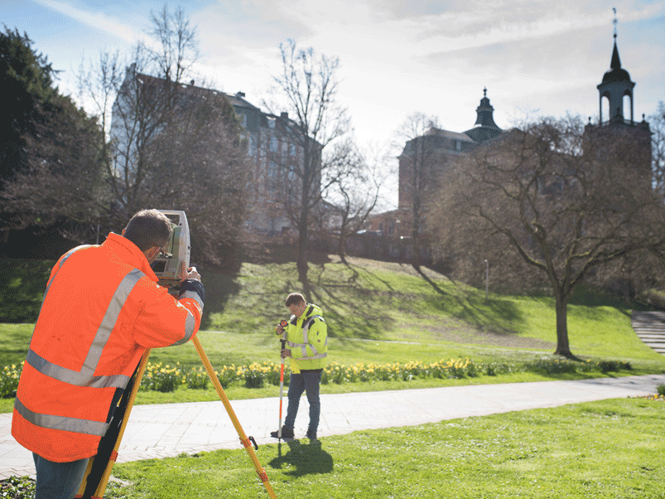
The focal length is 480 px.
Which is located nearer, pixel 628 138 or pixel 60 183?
pixel 60 183

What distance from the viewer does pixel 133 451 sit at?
18.9ft

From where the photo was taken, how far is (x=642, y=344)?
26658 millimetres

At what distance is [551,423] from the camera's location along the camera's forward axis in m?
7.70

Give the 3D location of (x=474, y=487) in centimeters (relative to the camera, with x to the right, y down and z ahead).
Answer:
(142, 237, 478)

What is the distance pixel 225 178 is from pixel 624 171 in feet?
56.8

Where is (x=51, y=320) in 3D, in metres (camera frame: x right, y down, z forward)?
(-1.36, 0.34, 2.36)

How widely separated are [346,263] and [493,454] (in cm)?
3339

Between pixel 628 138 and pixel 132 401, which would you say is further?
pixel 628 138

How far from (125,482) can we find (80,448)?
2771mm

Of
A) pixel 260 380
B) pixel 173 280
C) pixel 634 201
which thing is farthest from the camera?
pixel 634 201

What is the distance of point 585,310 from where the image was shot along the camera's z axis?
33.5 metres

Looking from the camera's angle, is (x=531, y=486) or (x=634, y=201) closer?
(x=531, y=486)

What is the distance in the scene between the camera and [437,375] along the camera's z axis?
1296 cm

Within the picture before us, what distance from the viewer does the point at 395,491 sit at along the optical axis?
4.70m

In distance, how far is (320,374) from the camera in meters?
6.74

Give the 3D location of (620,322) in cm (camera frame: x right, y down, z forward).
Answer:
(1873, 476, 3109)

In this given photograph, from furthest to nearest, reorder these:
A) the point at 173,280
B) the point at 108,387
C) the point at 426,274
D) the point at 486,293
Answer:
the point at 426,274, the point at 486,293, the point at 173,280, the point at 108,387

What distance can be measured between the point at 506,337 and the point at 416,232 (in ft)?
64.6

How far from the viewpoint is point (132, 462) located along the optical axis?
526 cm

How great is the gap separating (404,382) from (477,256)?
32.6ft

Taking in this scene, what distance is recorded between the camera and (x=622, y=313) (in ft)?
109

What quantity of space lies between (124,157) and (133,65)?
408 centimetres
